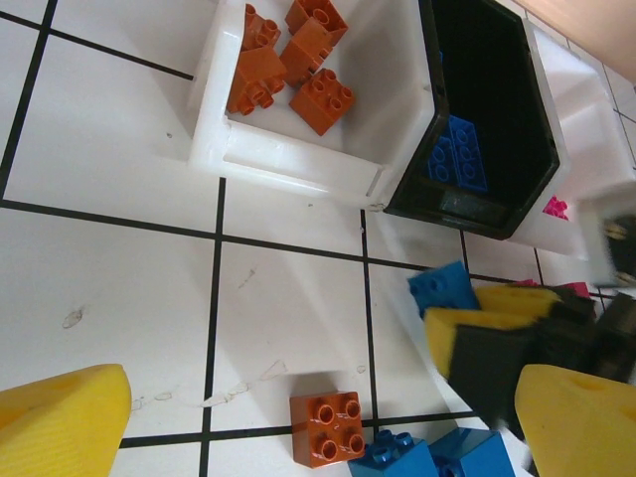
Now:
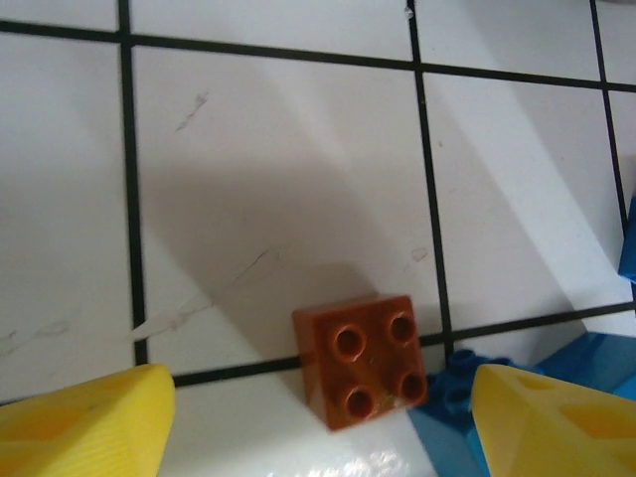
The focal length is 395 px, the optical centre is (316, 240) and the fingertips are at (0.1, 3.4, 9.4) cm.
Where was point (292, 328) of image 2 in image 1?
[289, 408]
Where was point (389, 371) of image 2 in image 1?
[344, 434]
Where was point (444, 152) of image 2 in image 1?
[377, 309]
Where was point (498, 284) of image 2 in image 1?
[406, 392]
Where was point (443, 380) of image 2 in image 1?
[372, 446]
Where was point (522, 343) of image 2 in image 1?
[419, 430]
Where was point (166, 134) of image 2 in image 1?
[233, 290]
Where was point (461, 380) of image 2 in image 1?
[382, 446]
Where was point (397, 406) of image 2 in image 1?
[347, 456]
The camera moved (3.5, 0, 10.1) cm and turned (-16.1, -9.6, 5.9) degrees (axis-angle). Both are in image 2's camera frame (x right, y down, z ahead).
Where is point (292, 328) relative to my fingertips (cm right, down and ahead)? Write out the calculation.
In image 1: (289, 408)
Lens distortion: small
Without the rotation = (289, 408) rotated by (16.1, 9.6, -5.9) degrees = (366, 287)
Parallax in x = 366 - 292 = 74 px
Pixels from centre = 366 - 316 = 50 px
Depth = (focal length * move right - pixels from centre * move ahead) / parallax = (395 * 3.5 - 50 * 10.1) / 74 = (1382.5 - 505) / 74 = 877.5 / 74 = 11.9 cm
Right of the camera = (x - centre x) * depth / focal length = (292 - 316) * 11.9 / 395 = -0.7 cm
Down from the camera = (y - centre y) * depth / focal length = (328 - 240) * 11.9 / 395 = 2.7 cm
From the fingertips = (right, down, depth) - fingertips = (-0.7, 2.7, 11.9) - (0.1, 3.4, 9.4) = (-0.8, -0.7, 2.5) cm
Between the fingers? no
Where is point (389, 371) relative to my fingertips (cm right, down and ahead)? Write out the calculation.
In image 1: (344, 434)
Lens distortion: small
Without the rotation = (344, 434) rotated by (16.1, 9.6, -5.9) degrees = (420, 307)
Parallax in y = 307 - 371 = -64 px
Pixels from centre = 307 - 240 = 67 px
Depth = (focal length * move down - pixels from centre * move ahead) / parallax = (395 * 0 - 67 * 10.1) / (-64) = (0 - 676.7) / (-64) = -676.7 / (-64) = 10.6 cm
Right of the camera = (x - centre x) * depth / focal length = (389 - 316) * 10.6 / 395 = 2.0 cm
Down from the camera = (y - centre y) * depth / focal length = (371 - 240) * 10.6 / 395 = 3.5 cm
From the fingertips = (right, down, depth) - fingertips = (2.0, 3.5, 10.6) - (0.1, 3.4, 9.4) = (1.9, 0.1, 1.2) cm
Between the fingers? maybe
